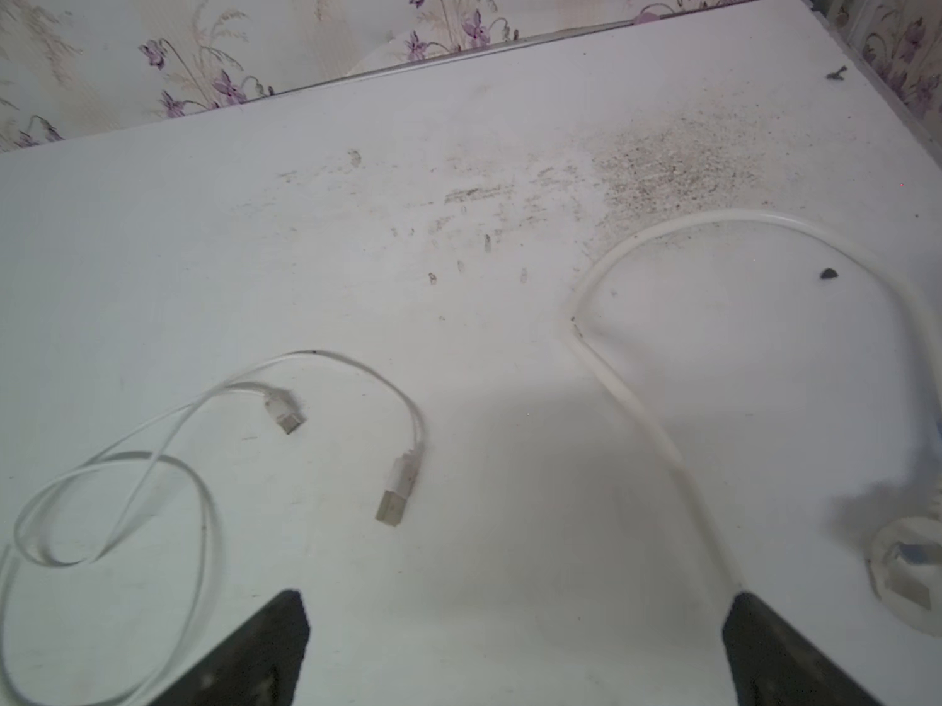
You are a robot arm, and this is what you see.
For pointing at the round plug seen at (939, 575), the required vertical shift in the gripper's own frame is down.
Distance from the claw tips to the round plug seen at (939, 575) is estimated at 14.7 centimeters.
